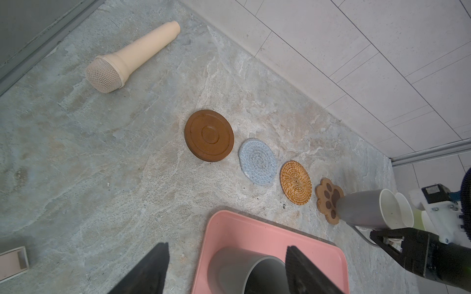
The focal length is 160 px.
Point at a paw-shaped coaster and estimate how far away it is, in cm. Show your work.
Location: (328, 196)
Edge pixels: (325, 217), (331, 181)
Apparent span = sqrt((331 - 325)^2 + (217 - 181)^2) = 36 px
Physical span ≈ 10.3 cm
Depth = focal length * physical span / apparent span = 160 * 10.3 / 36 = 45.8 cm
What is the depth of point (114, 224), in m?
0.238
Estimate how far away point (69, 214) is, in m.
0.220
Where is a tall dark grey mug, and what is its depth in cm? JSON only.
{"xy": [244, 270], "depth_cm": 19.8}
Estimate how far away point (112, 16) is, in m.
0.340
